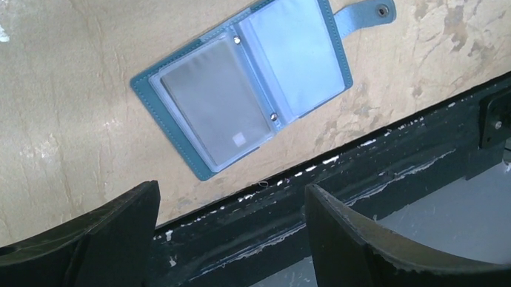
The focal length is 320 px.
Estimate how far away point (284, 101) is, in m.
0.259
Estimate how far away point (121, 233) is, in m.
0.101
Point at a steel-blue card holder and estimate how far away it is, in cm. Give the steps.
Location: (261, 70)
Edge pixels: (242, 11), (305, 113)
Span in the image = sqrt((305 - 242)^2 + (113 - 11)^2) = 120 px
Physical span ≈ 9.7 cm
Depth = focal length * physical span / span in the image = 320 * 9.7 / 120 = 25.9 cm
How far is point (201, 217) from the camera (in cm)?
28.4
